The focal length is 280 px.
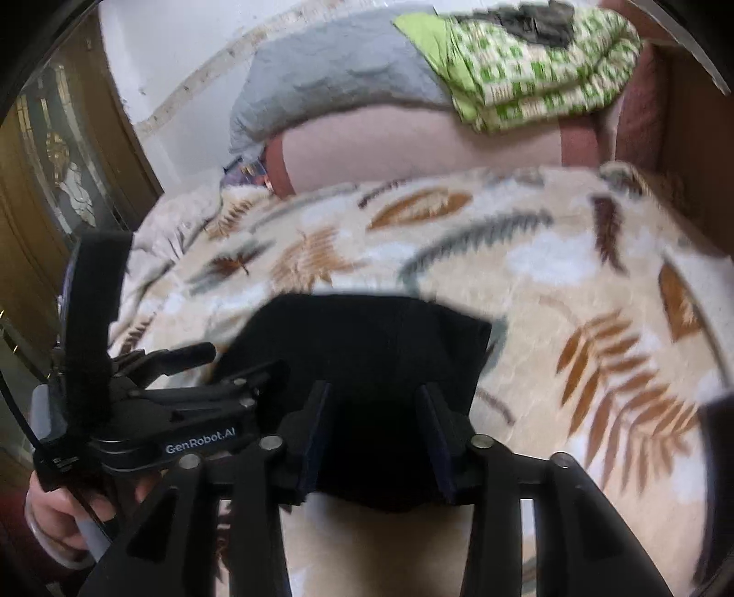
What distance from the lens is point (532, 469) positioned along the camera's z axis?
6.8cm

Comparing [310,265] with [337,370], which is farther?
[310,265]

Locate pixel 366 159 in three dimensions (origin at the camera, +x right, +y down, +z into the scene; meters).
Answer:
(-0.017, -0.342, 0.547)

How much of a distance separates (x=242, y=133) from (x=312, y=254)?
0.515 m

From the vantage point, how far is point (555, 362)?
0.594 ft

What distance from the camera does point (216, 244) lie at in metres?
0.525

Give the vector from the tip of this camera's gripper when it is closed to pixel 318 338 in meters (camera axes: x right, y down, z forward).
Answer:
(-0.040, -0.021, 0.064)

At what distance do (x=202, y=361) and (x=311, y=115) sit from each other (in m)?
0.606

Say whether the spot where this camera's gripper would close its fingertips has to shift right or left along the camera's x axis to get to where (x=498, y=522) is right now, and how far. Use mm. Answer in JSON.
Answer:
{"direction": "right", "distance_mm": 27}

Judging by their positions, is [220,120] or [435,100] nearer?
[435,100]

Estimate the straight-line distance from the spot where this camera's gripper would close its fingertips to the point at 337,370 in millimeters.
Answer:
47

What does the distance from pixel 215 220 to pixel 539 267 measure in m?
0.724

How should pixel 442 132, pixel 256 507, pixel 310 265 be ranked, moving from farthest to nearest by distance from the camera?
1. pixel 442 132
2. pixel 310 265
3. pixel 256 507

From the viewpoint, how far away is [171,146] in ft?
3.026

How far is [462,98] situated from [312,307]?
46.3 cm

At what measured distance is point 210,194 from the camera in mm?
702

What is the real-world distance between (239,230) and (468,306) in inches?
20.29

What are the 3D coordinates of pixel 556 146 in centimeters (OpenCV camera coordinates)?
(35.7, -33.2, 39.3)

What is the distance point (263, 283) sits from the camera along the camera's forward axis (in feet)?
1.206

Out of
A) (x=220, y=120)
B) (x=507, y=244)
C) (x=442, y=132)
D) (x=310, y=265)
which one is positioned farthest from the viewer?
(x=220, y=120)

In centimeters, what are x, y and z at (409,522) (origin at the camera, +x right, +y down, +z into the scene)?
(2.2, 12.6, 13.9)

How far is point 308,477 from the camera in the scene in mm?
71

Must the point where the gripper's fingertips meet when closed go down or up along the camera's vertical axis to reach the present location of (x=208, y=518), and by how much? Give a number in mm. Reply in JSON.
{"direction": "down", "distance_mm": 19}

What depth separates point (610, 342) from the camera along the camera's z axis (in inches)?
6.81

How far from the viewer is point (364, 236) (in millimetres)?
378

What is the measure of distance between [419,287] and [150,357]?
0.814 feet

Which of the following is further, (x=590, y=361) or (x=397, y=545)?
(x=590, y=361)
